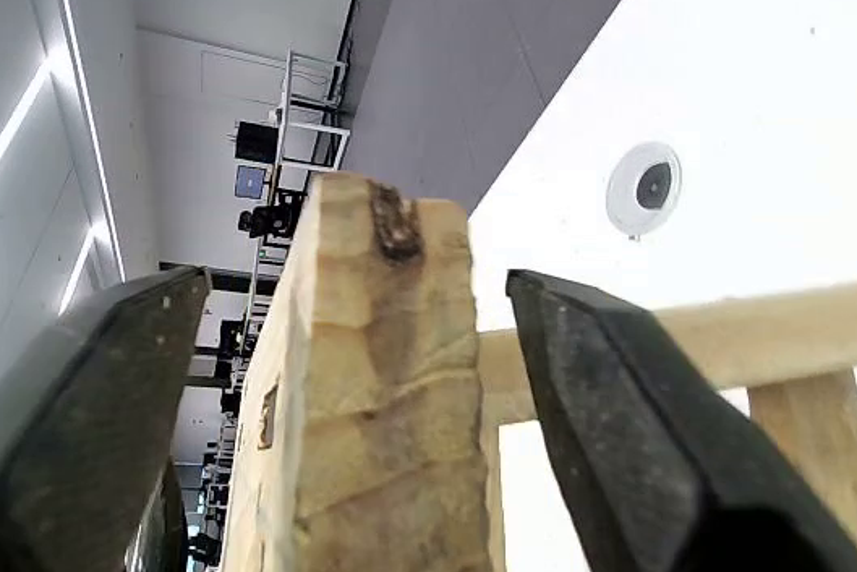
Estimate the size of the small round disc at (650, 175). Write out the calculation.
Real size ~ 5.4 cm
Opposite edges: (623, 230), (665, 146)
Apparent size = sqrt((665 - 623)**2 + (230 - 146)**2) = 94 px
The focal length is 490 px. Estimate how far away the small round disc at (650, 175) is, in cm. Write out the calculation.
Distance from the camera = focal length * real size / apparent size = 490 * 5.4 / 94 = 28.1 cm
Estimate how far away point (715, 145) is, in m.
0.259
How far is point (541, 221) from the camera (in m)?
0.399
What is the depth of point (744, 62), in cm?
25.0
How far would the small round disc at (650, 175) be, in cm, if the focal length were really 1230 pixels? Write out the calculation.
Distance from the camera = focal length * real size / apparent size = 1230 * 5.4 / 94 = 70.7 cm
